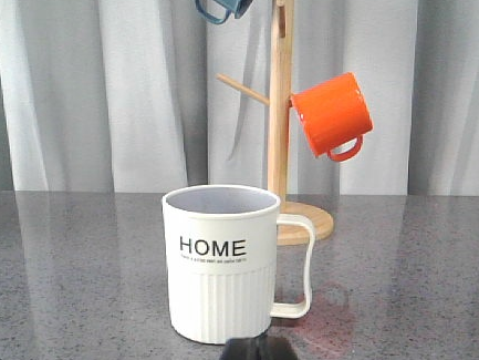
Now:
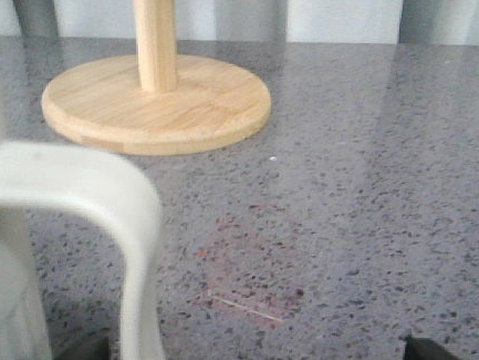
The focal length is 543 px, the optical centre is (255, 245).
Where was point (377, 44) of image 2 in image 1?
[394, 195]
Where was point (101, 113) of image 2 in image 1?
hidden
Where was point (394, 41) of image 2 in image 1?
[405, 193]
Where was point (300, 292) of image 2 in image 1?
[351, 290]
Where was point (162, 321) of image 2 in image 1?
[296, 296]
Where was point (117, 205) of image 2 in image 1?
[308, 225]
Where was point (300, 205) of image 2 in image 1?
[350, 263]
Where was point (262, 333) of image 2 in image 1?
[337, 300]
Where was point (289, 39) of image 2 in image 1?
[341, 193]
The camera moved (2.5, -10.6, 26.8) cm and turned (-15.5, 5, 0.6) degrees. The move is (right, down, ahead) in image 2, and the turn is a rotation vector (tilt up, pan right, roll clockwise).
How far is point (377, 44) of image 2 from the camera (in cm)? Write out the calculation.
Same point in image 1: (394, 195)
Lens distortion: small
With the camera's turn undone = (394, 195) rotated by (15.5, -5, -0.6) degrees = (350, 40)
Parallax in x = 350 - 377 = -27 px
Pixels from centre = 350 - 255 = 95 px
Depth = (focal length * move right - pixels from centre * move ahead) / parallax = (543 * 2.5 - 95 * 26.8) / (-27) = (1357.5 - 2546) / (-27) = -1188.5 / (-27) = 44.0 cm
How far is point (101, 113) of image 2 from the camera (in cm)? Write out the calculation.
Same point in image 1: hidden, so can't triangulate
Estimated depth ~ 28.6 cm
